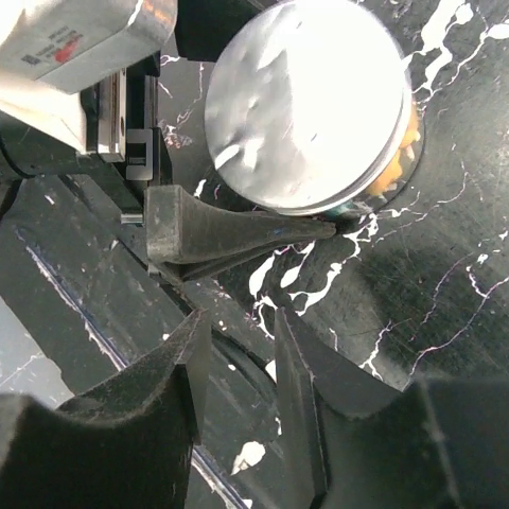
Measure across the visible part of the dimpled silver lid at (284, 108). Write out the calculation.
True size ≈ 8.4 cm
Opposite edges: (205, 108), (408, 108)
Size in pixels = 408 - 205 = 203 px
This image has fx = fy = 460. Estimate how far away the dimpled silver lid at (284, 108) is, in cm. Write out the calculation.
Distance = focal length * true size / size in pixels = 460 * 8.4 / 203 = 19.0 cm
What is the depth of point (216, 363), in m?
0.29
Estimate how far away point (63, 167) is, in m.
0.17
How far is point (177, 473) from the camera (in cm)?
8.3
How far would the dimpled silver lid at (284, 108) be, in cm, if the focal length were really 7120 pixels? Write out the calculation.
Distance = focal length * true size / size in pixels = 7120 * 8.4 / 203 = 294.6 cm
